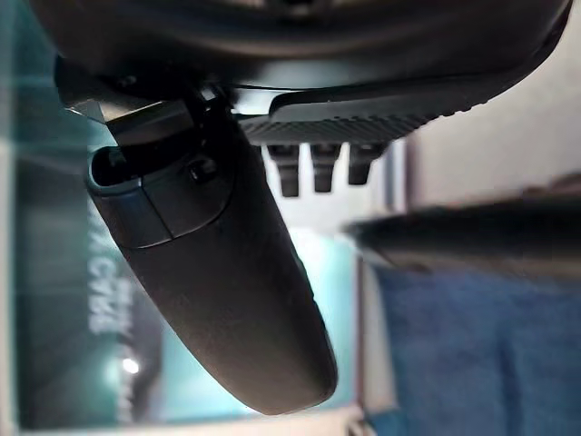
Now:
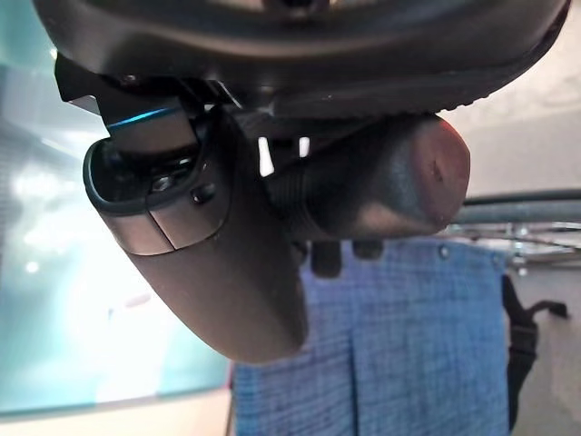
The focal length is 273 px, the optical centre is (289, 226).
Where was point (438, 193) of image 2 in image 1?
moved
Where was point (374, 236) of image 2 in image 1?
moved
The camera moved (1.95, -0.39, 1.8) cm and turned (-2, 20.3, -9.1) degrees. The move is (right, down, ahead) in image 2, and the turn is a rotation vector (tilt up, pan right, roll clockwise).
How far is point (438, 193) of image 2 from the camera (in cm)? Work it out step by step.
Same point in image 1: it moved, so can't triangulate
Depth ≈ 7.5 cm
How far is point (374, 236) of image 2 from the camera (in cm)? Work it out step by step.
Same point in image 1: it moved, so can't triangulate
Depth ≈ 8.4 cm
